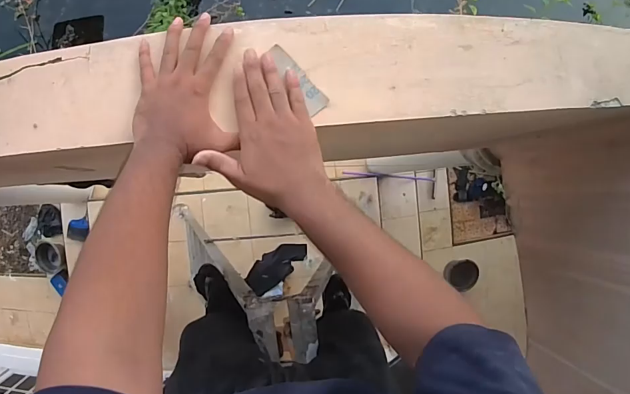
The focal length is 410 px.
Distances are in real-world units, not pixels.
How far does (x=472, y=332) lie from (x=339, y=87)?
1.044 ft

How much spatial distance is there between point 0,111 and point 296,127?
42.0 centimetres

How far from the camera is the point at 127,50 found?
1.506 feet

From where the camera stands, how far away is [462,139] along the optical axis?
5.583 ft

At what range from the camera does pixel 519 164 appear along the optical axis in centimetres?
142.2

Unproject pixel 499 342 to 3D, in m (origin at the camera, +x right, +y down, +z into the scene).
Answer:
(0.182, 0.148, 0.358)

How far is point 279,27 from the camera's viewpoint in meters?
0.478

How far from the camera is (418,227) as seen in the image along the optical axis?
401.7 cm

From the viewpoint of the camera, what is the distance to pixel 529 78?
20.15 inches

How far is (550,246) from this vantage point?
1.226 m

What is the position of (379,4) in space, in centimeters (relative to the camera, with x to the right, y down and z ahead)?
(14.7, -41.7, 81.6)

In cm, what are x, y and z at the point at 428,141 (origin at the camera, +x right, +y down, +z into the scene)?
(55.3, -26.1, 192.9)

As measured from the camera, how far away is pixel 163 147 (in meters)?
0.400

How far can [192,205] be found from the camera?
3.620 m
